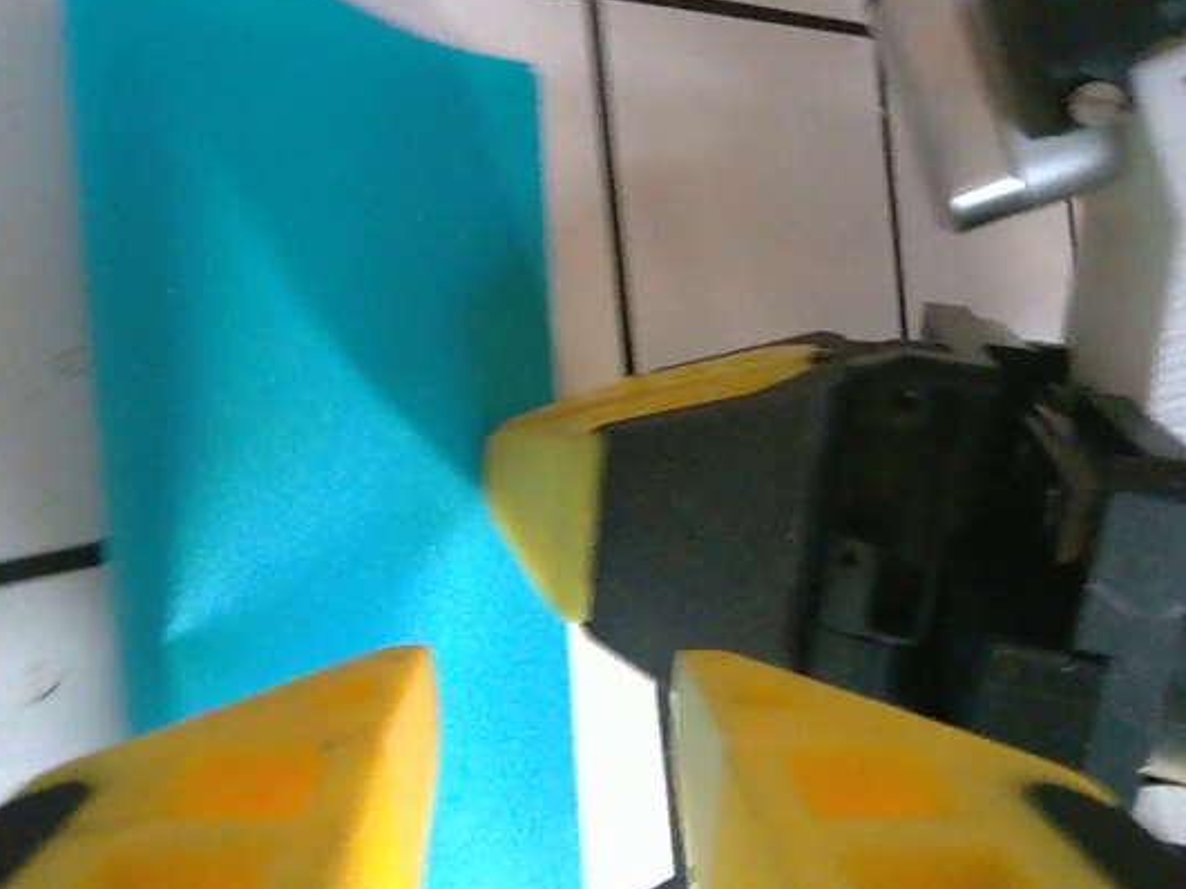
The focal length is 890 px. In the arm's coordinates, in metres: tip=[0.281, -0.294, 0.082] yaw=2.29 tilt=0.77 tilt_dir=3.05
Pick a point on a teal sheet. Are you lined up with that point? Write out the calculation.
Teal sheet: at (311, 184)
Where the gripper would land if it went straight down: (311, 582)
Offset right in the picture ~ -0.001 m
Offset up in the picture ~ 0.070 m
Picture right, in the arm's axes = (cos(yaw), sin(yaw)) = (cos(2.29), sin(2.29)) = (-0.659, 0.752)
Picture up, in the arm's axes = (-sin(yaw), cos(yaw)) = (-0.752, -0.659)
Move = offset right * picture right + offset up * picture up = -0.001 * (-0.659, 0.752) + 0.070 * (-0.752, -0.659) = (-0.052, -0.047) m
Goal = tip + move = (0.281, -0.294) + (-0.052, -0.047) = (0.229, -0.341) m
Length of the move = sqrt((-0.052)**2 + (-0.047)**2) = 0.070 m
Lined up (within 0.02 m)? 0.070 >= 0.02, so no
